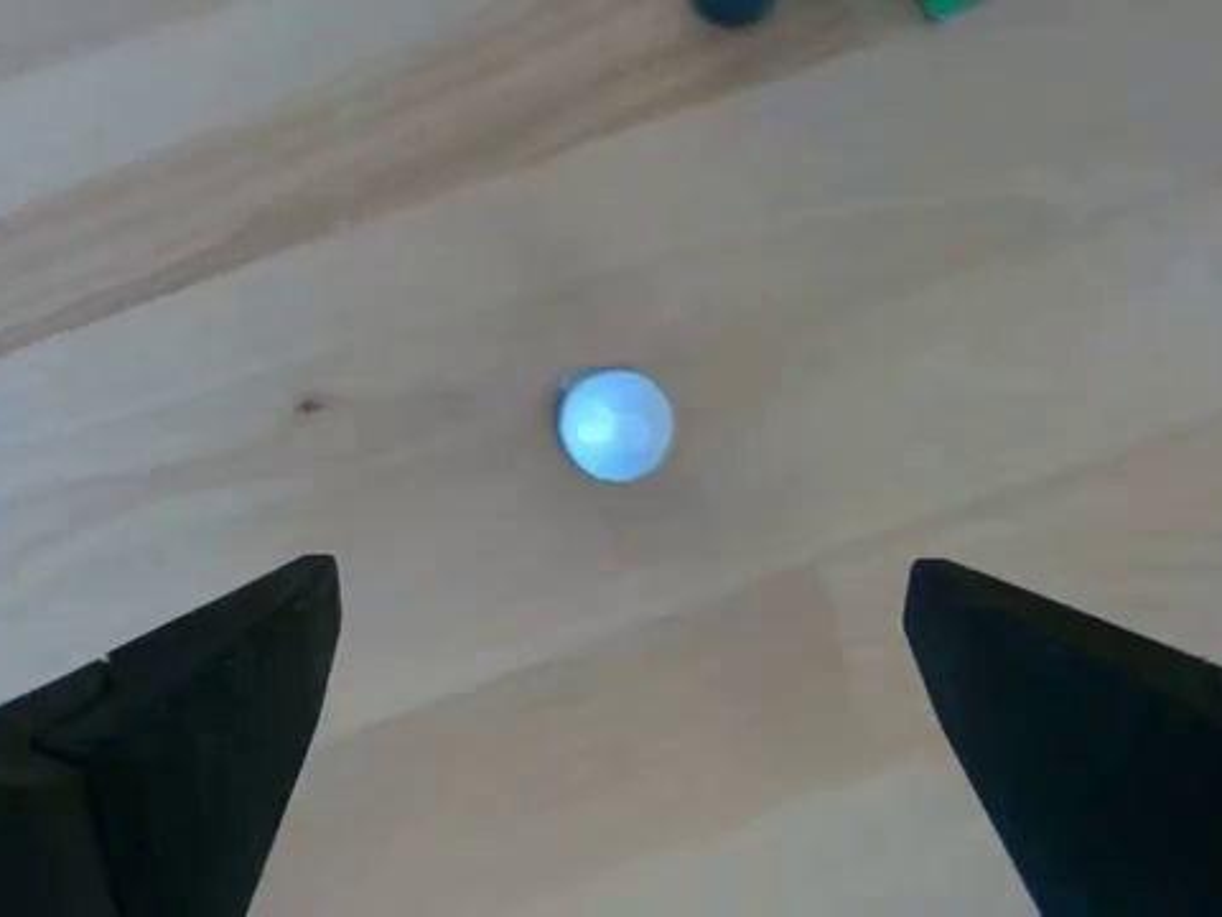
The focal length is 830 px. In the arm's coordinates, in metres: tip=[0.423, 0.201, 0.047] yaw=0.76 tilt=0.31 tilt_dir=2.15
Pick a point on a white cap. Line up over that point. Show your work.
White cap: pixel (617, 426)
Where the gripper would land: (588, 530)
Error right in the picture ≈ 0.000 m
Error up in the picture ≈ 0.022 m
Picture right, in the arm's axes = (cos(yaw), sin(yaw)) = (cos(0.76), sin(0.76)) = (0.725, 0.689)
Picture up, in the arm's axes = (-sin(yaw), cos(yaw)) = (-0.689, 0.725)
Move = error right × picture right + error up × picture up = 0.000 × (0.725, 0.689) + 0.022 × (-0.689, 0.725) = (-0.015, 0.016) m
New position = tip + move = (0.423, 0.201) + (-0.015, 0.016) = (0.408, 0.217) m
Distance to move = √((-0.015)² + 0.016²) = 0.022 m
Lined up already (within 0.02 m)? 0.022 ≥ 0.02, so no
